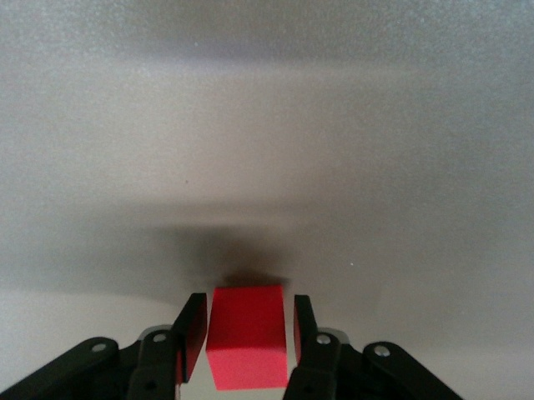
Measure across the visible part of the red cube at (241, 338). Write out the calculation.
Real span ≈ 3.4 cm
Opposite edges: (207, 340), (285, 336)
Span in pixels = √((285 − 207)² + (340 − 336)²) = 78 px
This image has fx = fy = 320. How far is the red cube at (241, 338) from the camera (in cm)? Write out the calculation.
Depth = focal length × real span ÷ span in pixels = 320 × 3.4 ÷ 78 = 13.9 cm
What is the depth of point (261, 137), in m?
0.12
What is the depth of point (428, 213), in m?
0.14
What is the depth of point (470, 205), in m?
0.13
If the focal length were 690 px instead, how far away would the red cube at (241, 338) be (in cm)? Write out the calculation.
Depth = focal length × real span ÷ span in pixels = 690 × 3.4 ÷ 78 = 30.1 cm
